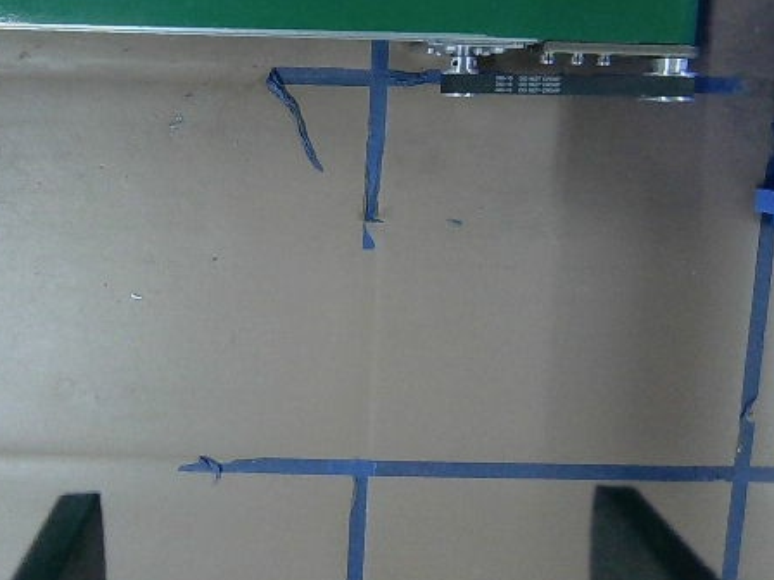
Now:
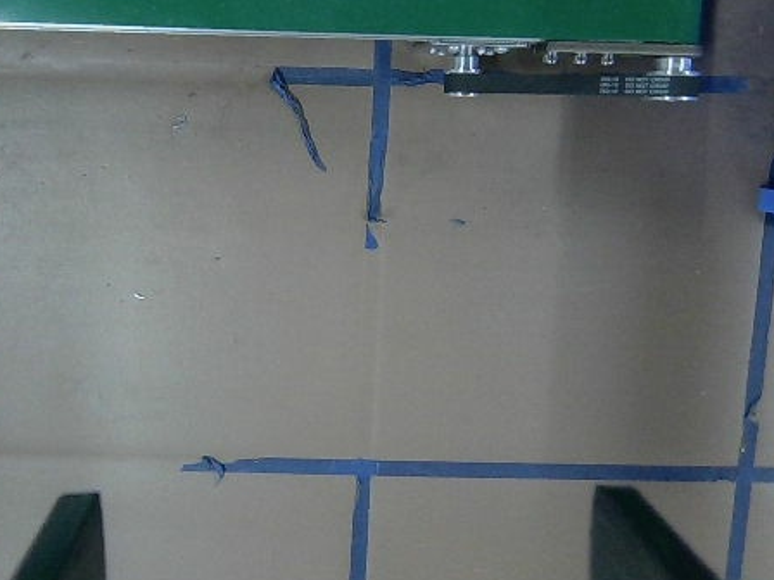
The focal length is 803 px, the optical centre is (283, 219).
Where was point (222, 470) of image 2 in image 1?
[218, 470]
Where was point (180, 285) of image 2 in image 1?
[177, 285]
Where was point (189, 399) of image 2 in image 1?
[186, 399]
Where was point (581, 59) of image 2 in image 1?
[577, 60]
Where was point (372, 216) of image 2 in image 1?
[369, 217]
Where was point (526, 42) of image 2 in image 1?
[522, 42]
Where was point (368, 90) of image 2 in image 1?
[365, 90]
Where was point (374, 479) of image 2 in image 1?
[371, 479]
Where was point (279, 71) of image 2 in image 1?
[275, 71]
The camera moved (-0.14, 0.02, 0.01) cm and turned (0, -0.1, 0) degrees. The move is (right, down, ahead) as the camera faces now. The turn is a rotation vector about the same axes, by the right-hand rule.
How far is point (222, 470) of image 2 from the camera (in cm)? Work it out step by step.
Same point in image 1: (218, 470)
Lens distortion: small
Without the rotation = (218, 470) rotated by (0, 0.1, 0) degrees = (219, 470)
Disparity in x = 219 − 222 = -3 px, too small to triangulate
Depth by eye ≈ 49.9 cm
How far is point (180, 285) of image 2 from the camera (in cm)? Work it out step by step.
Same point in image 1: (177, 285)
Lens distortion: small
Without the rotation = (177, 285) rotated by (0, 0.1, 0) degrees = (178, 285)
Disparity in x = 178 − 180 = -2 px, too small to triangulate
Depth by eye ≈ 48.4 cm
